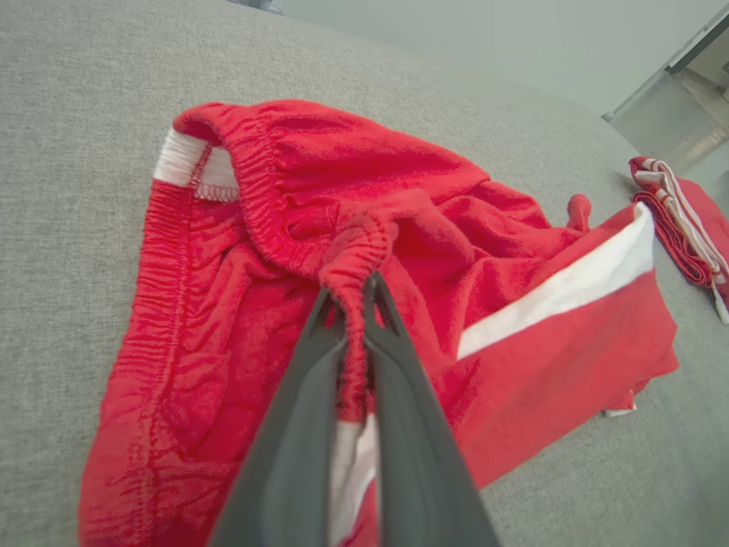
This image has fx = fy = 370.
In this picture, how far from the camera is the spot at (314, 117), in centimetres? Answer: about 14.7cm
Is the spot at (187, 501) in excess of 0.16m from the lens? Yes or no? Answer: no
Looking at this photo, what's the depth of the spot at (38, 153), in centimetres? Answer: about 13.4cm
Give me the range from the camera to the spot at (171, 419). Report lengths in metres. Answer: about 0.115m
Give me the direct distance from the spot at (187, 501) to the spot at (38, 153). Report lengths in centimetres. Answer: about 14.1cm
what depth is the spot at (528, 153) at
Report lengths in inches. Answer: about 12.9in
